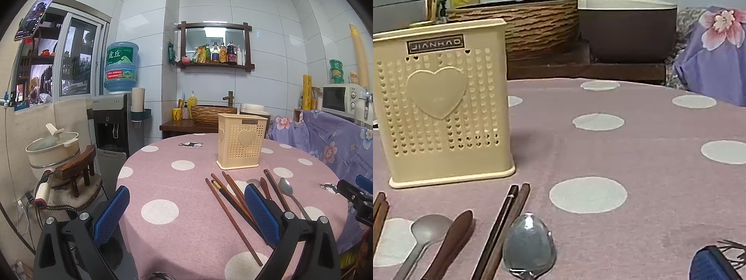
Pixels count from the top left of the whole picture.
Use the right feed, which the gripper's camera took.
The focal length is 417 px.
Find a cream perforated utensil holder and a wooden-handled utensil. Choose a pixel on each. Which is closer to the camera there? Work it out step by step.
Cream perforated utensil holder: pixel (441, 115), depth: about 39.6 cm
Wooden-handled utensil: pixel (447, 251), depth: about 29.5 cm
Depths: 29.5 < 39.6
Answer: wooden-handled utensil
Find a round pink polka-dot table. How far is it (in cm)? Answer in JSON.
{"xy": [657, 237], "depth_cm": 29.9}
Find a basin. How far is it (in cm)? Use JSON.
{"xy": [521, 21], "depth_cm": 98.0}
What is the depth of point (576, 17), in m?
1.063
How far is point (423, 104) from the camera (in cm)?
38.9
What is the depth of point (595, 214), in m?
0.342
